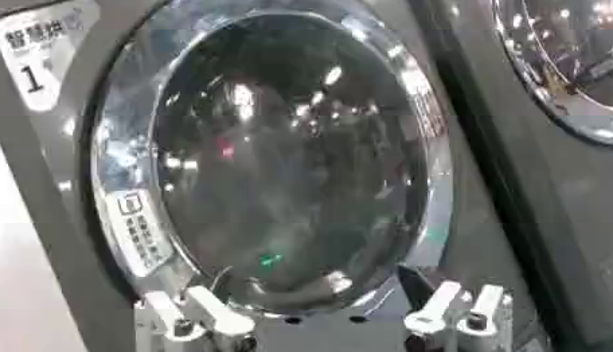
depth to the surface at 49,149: 52.9 cm
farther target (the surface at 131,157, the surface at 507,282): the surface at 507,282
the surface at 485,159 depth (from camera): 84.3 cm
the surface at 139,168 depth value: 56.1 cm
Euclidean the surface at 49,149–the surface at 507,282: 74.7 cm
